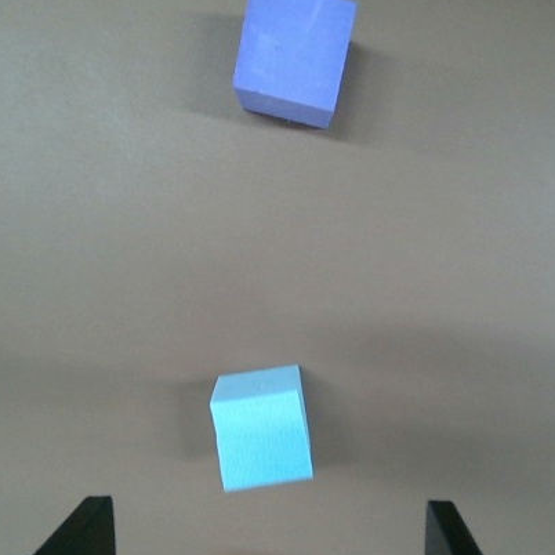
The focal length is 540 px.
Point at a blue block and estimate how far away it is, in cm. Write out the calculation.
Position in the image: (296, 29)
Endpoints: (240, 41), (342, 64)
Size in pixels = √((342 − 240)² + (64 − 41)²) = 105 px
Real size ≈ 5.9 cm
Depth = focal length × real size / size in pixels = 540 × 5.9 / 105 = 30.3 cm
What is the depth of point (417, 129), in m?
0.369
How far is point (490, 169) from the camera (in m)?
0.376
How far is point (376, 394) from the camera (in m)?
0.402
